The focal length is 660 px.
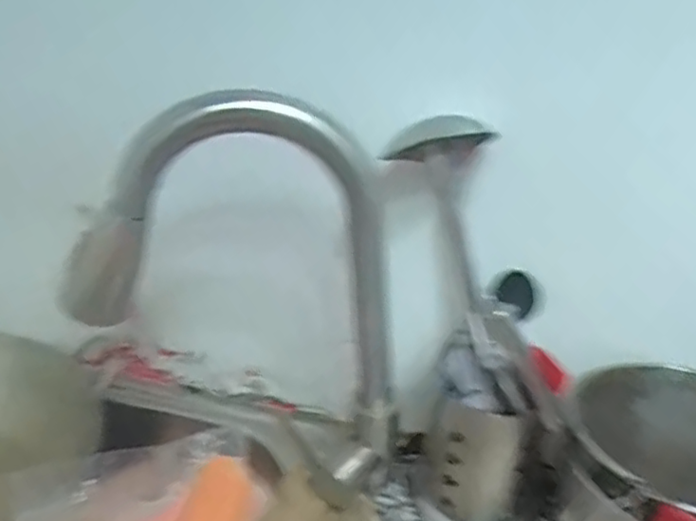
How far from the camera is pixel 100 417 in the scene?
72.4cm

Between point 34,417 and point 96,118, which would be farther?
point 34,417

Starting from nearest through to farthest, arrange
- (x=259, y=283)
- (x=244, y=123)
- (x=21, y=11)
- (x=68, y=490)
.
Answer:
(x=21, y=11) < (x=244, y=123) < (x=68, y=490) < (x=259, y=283)

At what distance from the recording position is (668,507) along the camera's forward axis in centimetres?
41.7

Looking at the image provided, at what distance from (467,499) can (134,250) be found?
0.337m

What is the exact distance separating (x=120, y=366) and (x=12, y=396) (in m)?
0.122

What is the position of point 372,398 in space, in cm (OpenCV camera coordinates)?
(2.0, 11.5, 54.9)

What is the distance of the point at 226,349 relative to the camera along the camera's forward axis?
742 mm

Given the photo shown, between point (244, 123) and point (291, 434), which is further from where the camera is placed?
point (291, 434)

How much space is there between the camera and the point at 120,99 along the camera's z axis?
0.528 m

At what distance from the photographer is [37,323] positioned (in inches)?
32.60

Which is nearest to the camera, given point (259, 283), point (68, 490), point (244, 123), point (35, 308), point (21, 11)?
point (21, 11)

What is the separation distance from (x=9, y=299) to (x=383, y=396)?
0.471 m

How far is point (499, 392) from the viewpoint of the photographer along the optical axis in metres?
0.490

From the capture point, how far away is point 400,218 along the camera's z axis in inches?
21.62

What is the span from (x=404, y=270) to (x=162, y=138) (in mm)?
245

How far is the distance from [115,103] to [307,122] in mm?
188

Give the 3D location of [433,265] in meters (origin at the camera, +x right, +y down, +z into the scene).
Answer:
(0.076, 0.005, 0.581)

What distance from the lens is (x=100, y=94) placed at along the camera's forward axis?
1.617 feet

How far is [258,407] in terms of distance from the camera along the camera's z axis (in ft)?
2.318

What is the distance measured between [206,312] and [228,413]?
0.114m

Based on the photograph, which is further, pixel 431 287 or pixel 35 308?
pixel 35 308

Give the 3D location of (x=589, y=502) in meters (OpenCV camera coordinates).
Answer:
(0.193, 0.194, 0.528)
